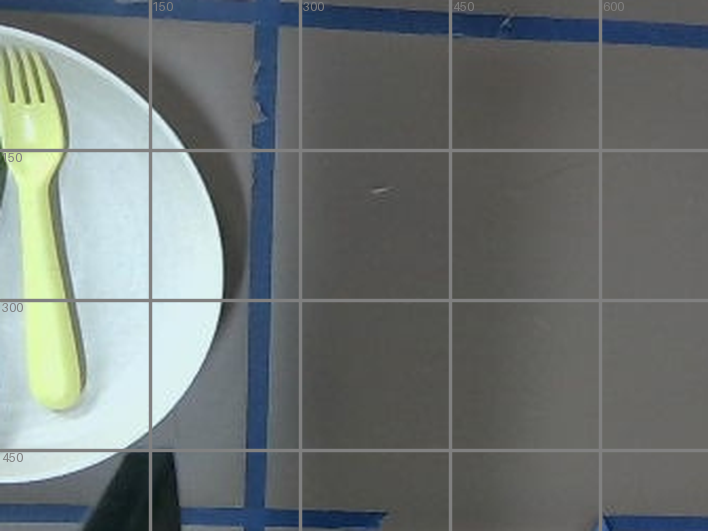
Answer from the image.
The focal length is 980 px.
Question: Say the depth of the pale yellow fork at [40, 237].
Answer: 42.2 cm

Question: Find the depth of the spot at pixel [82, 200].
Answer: 42.7 cm

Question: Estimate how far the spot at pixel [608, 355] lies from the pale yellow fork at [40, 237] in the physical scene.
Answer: 25.7 cm

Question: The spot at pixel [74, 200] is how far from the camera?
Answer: 42.7 cm

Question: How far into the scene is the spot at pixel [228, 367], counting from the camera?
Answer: 45.3 cm

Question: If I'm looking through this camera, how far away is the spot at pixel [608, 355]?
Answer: 45.2 cm

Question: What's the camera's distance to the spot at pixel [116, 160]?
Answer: 42.1 cm

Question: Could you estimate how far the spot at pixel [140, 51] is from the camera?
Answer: 40.9 cm

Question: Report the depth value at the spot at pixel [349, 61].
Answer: 41.0 cm

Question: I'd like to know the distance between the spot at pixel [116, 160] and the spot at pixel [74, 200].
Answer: 2.6 cm

